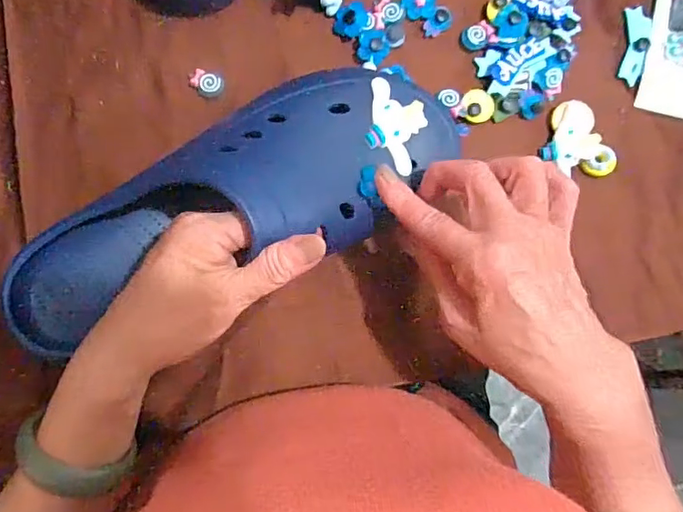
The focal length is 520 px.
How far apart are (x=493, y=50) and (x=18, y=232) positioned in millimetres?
369

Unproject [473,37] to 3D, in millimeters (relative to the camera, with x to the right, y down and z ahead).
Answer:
(99, -166, 395)

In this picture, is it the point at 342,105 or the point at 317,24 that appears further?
the point at 317,24

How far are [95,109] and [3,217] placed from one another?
97 mm

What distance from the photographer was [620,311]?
42.6cm

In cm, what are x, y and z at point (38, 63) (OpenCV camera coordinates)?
(-21.2, -13.4, 33.4)

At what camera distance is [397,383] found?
1.204ft

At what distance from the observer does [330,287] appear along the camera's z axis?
0.367 m

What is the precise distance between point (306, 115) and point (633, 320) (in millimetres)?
298

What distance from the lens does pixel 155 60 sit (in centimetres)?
35.2

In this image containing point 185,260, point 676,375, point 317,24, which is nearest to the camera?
point 185,260

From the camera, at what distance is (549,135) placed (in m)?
0.406

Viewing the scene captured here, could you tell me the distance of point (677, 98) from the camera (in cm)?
42.5

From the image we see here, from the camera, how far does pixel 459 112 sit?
1.263ft

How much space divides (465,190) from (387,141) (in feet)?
0.192

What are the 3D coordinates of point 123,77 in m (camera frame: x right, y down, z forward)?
(-0.156, -0.127, 0.348)

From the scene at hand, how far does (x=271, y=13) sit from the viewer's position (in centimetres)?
36.7

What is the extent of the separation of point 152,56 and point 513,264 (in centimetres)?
27.7

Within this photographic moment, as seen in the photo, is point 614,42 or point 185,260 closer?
point 185,260

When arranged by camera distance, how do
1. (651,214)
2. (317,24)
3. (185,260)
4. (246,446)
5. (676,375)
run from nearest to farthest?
(185,260) < (246,446) < (317,24) < (651,214) < (676,375)

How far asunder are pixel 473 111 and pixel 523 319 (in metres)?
0.187

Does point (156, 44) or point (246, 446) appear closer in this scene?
point (246, 446)

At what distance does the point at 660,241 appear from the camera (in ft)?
1.390
